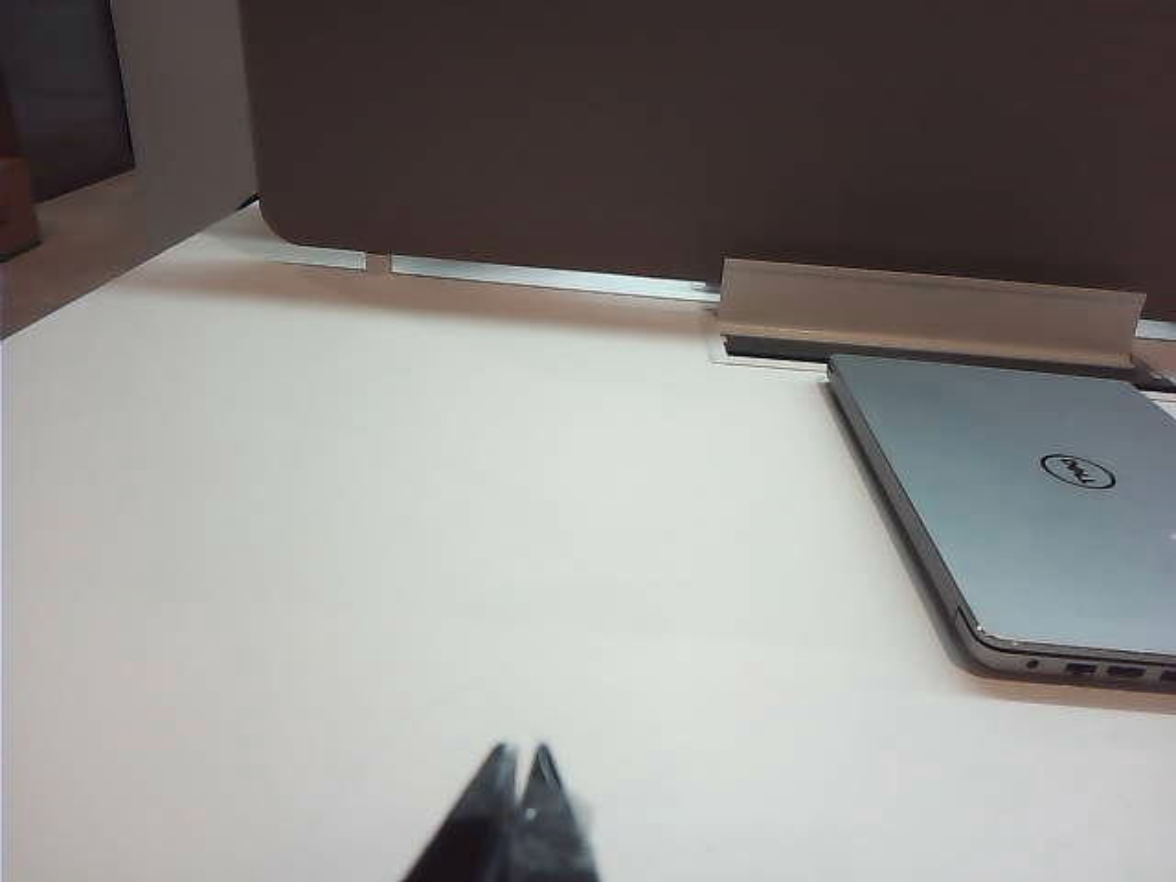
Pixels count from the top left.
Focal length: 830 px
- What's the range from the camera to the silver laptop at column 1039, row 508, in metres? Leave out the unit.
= 0.453
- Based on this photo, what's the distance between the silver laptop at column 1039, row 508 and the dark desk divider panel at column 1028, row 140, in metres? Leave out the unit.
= 0.417
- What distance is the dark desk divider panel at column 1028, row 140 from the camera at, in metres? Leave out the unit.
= 0.718
